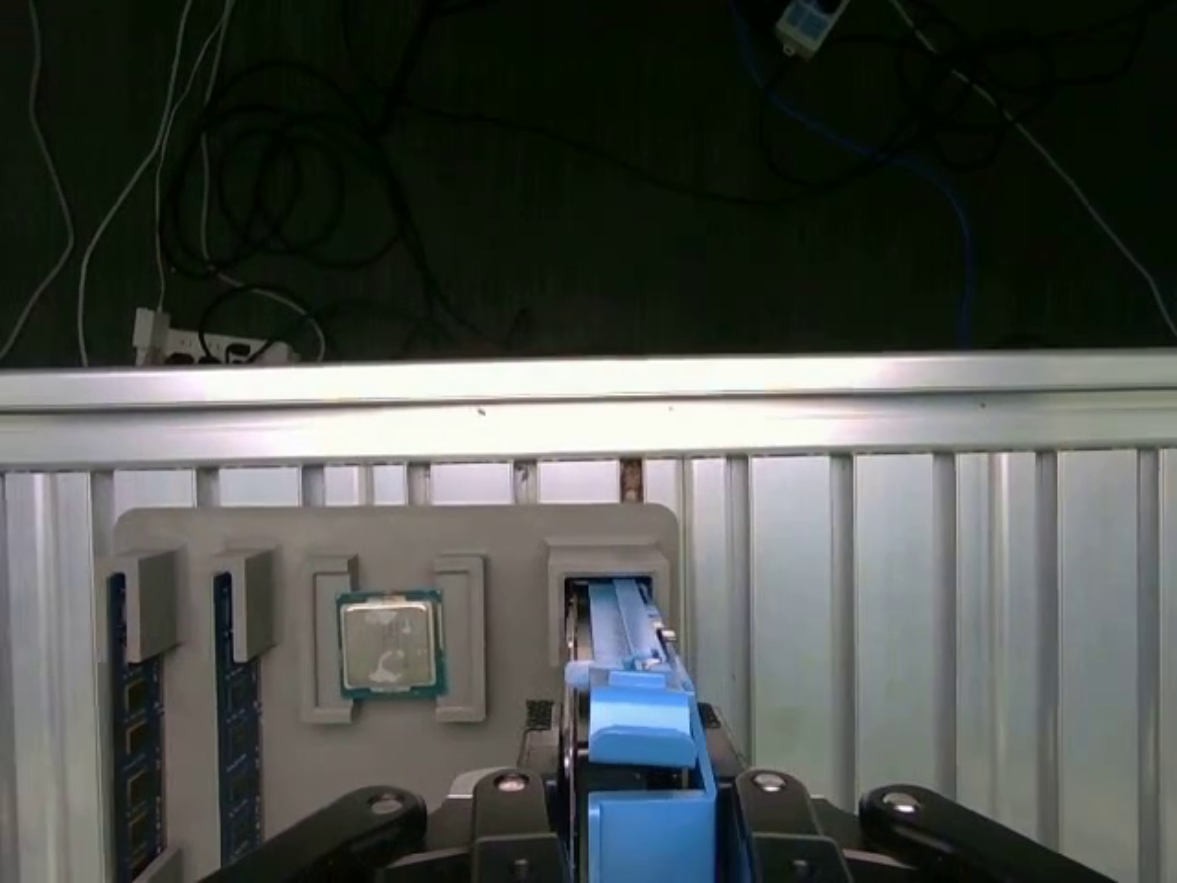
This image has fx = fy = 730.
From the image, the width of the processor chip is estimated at 3.4cm.
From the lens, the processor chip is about 25.4cm away.
